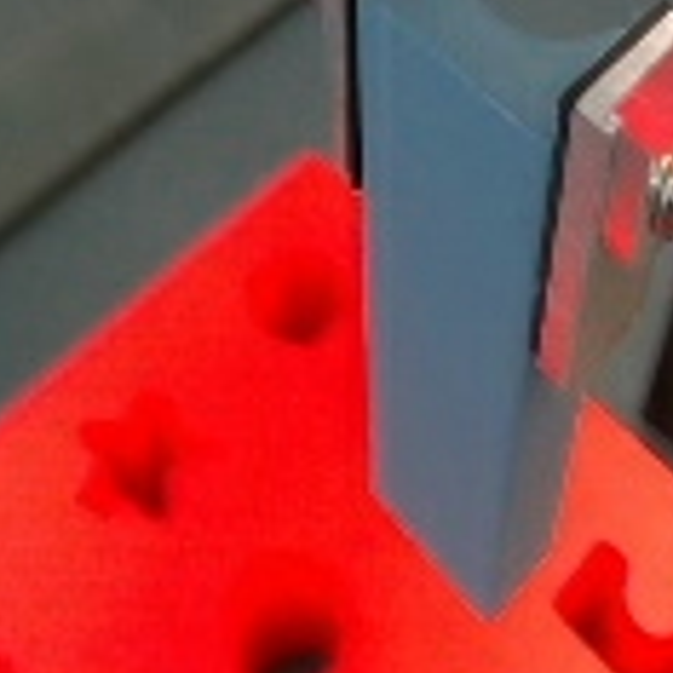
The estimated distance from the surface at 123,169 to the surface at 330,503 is 19.9 cm.
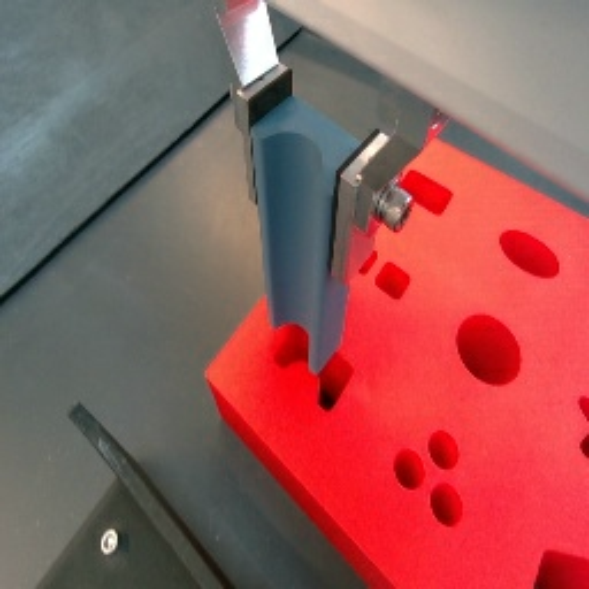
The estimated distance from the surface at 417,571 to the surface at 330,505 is 4.3 cm.
